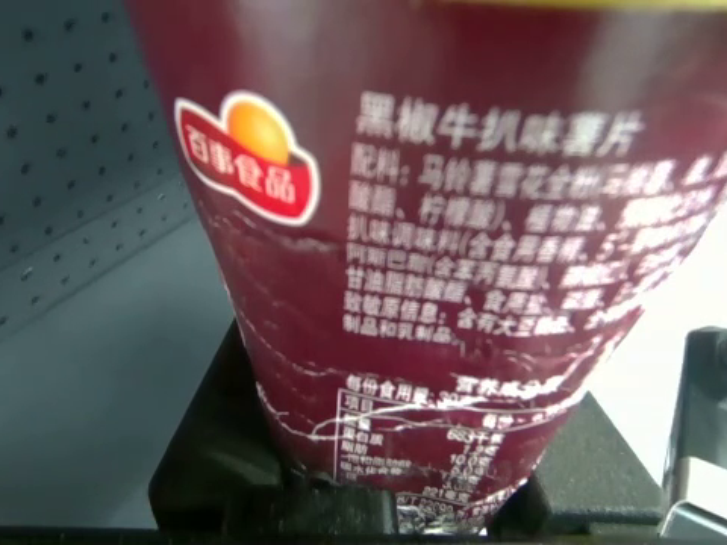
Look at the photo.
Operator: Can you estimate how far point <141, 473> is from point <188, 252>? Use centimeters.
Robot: The distance separating point <188, 252> and point <141, 473> is roughly 20.0cm.
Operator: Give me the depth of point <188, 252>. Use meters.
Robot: The distance between the lens and point <188, 252> is 0.433m.
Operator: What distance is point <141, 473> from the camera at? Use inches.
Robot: From the viewpoint of this photo, point <141, 473> is 11.5in away.
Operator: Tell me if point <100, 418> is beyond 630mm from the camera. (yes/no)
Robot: No
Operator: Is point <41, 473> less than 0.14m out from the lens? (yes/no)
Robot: No
